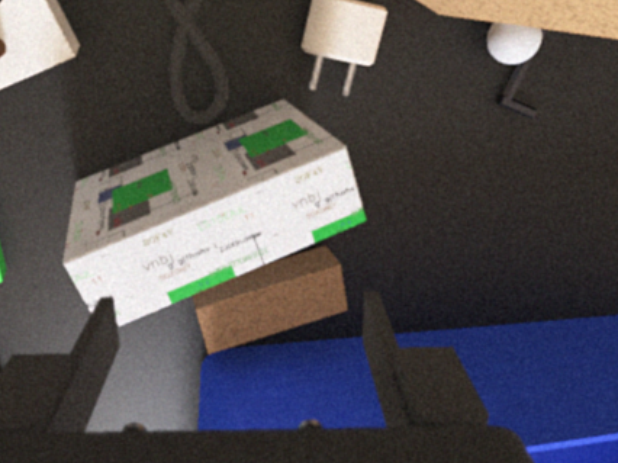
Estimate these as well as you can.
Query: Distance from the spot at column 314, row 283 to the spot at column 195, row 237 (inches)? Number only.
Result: 4.7
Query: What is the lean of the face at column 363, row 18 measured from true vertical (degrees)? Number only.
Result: 90
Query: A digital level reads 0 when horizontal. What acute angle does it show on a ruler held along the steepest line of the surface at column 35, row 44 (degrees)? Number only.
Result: 0
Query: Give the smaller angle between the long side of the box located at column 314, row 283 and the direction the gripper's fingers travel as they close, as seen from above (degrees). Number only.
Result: 9
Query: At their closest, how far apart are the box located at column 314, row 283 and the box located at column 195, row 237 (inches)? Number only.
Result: 1.9
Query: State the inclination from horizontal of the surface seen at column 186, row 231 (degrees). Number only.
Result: 0
